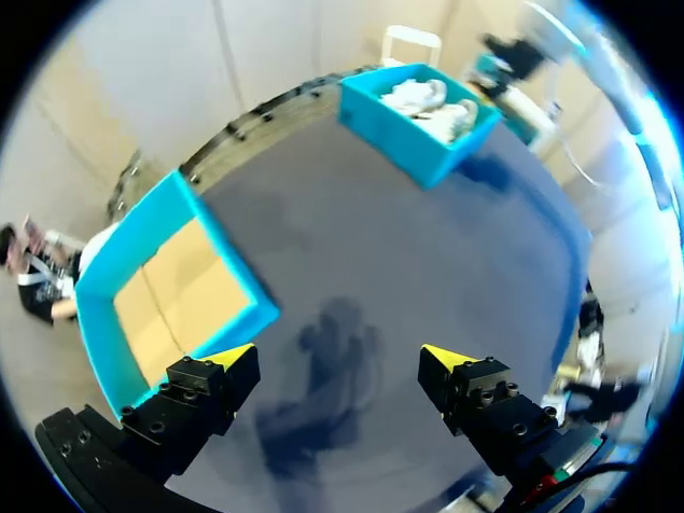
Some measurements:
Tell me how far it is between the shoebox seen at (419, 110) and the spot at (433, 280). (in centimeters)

44.3 cm

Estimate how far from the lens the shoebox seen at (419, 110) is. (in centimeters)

49.1 cm

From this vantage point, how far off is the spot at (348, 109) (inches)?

18.7 in

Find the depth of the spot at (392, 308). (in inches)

15.7 in

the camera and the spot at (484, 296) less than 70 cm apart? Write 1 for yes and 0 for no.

1

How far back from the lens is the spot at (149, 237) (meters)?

0.346 m

